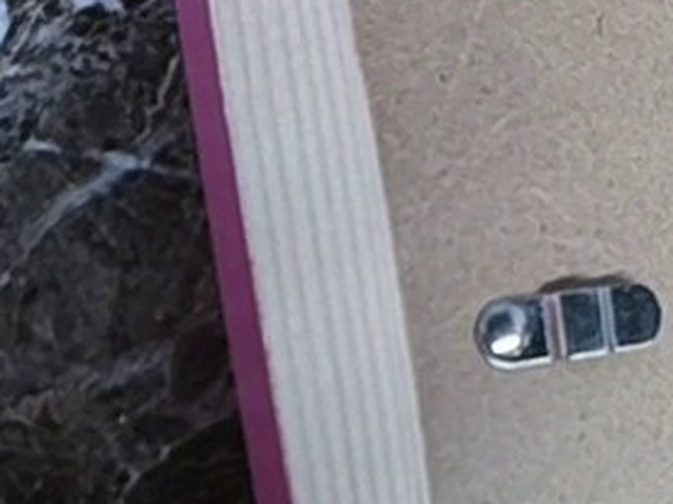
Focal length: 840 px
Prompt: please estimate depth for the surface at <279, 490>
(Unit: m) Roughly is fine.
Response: The surface at <279, 490> sits about 0.09m away.

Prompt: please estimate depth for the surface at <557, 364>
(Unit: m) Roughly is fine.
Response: The surface at <557, 364> sits about 0.10m away.

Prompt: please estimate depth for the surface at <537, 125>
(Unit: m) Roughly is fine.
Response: The surface at <537, 125> sits about 0.11m away.

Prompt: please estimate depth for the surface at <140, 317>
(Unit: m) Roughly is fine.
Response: The surface at <140, 317> sits about 0.09m away.

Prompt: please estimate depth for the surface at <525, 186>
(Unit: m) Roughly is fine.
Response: The surface at <525, 186> sits about 0.10m away.

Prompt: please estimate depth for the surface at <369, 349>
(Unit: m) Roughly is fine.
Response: The surface at <369, 349> sits about 0.10m away.

